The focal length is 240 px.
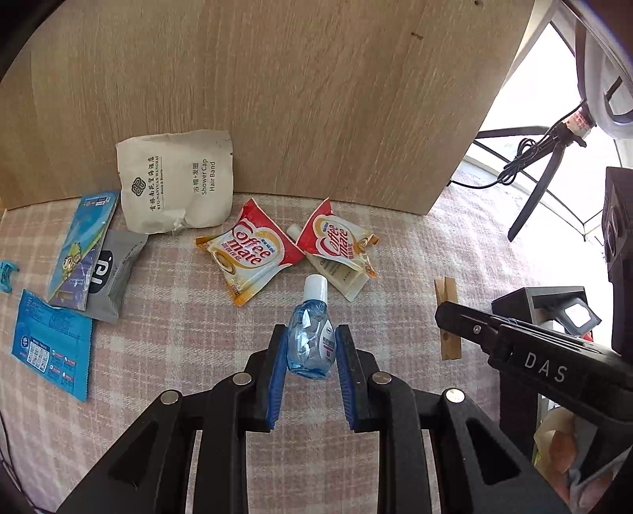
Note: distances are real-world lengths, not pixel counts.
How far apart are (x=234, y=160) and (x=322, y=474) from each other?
234 millimetres

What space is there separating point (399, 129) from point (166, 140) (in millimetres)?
167

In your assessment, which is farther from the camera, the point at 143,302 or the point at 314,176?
the point at 314,176

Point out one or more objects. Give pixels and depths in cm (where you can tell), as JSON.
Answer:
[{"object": "blue sachet", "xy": [52, 344]}, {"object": "wooden board", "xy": [276, 99], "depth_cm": 12.7}, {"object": "small clear-blue bottle", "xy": [311, 344]}, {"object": "shower-cap packet", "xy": [173, 189], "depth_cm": 15.0}, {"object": "cream tube", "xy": [344, 276], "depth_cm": 17.6}]

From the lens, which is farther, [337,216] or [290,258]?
[337,216]

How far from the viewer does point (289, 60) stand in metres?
0.11

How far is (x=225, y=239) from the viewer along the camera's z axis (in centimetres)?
16.3

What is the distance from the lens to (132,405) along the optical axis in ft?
0.37

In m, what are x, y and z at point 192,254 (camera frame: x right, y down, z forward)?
(-0.088, -0.008, 0.164)

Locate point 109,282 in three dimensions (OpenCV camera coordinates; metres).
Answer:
(-0.144, 0.012, 0.128)

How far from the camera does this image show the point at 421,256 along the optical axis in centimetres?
20.6

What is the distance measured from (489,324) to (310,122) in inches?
6.46

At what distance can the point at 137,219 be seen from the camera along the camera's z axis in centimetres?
14.7

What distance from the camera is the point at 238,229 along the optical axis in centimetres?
17.1

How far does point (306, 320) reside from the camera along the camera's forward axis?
0.12 meters

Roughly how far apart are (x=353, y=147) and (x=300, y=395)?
6.88 inches

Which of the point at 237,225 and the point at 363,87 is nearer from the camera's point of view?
the point at 363,87

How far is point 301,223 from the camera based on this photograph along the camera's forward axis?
0.631ft
